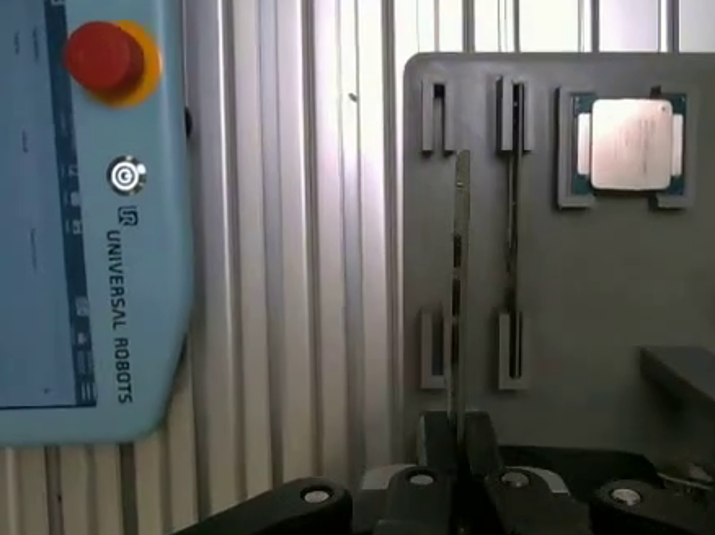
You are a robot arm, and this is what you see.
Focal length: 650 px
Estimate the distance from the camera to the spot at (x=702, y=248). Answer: around 30.1 centimeters
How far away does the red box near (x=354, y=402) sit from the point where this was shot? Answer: I can't find the red box in this picture.
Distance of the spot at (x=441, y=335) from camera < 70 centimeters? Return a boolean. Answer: true
